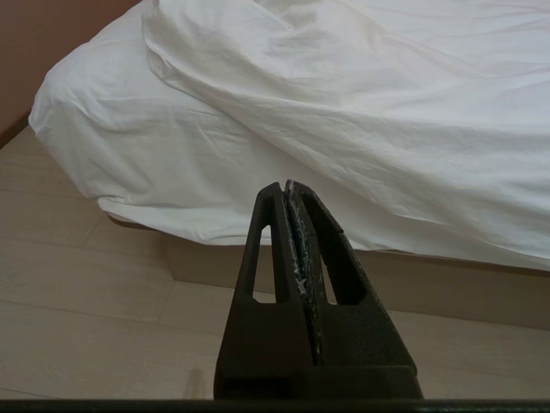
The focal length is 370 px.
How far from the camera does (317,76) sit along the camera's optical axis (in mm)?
495

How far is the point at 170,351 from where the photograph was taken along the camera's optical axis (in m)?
0.86

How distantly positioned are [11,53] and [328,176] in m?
1.52

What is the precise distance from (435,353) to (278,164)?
0.61m

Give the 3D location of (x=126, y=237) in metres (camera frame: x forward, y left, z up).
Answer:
(1.091, 0.440, -0.093)

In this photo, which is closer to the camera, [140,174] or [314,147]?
[314,147]

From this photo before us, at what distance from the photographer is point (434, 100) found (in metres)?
0.49

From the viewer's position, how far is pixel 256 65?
513 mm

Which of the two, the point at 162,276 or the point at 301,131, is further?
the point at 162,276

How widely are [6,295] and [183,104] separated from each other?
2.563 feet

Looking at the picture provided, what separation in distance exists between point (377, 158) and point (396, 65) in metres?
0.13

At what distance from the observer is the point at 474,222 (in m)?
0.51

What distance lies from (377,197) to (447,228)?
115mm

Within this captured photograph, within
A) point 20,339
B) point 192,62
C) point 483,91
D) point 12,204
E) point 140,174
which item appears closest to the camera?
point 483,91

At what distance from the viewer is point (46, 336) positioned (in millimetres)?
879

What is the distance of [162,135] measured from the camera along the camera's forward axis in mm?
624

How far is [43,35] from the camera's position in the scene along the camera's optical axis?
1.58 metres

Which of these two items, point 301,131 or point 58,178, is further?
point 58,178

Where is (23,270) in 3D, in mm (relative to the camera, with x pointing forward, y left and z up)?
(1011, 701, -178)

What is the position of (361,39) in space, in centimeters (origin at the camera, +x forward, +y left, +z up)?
(50.3, -11.6, 22.4)

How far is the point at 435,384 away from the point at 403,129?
2.050 feet

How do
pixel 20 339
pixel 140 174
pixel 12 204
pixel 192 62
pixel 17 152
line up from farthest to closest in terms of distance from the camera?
pixel 17 152, pixel 12 204, pixel 20 339, pixel 140 174, pixel 192 62

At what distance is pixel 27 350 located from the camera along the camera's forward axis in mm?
854
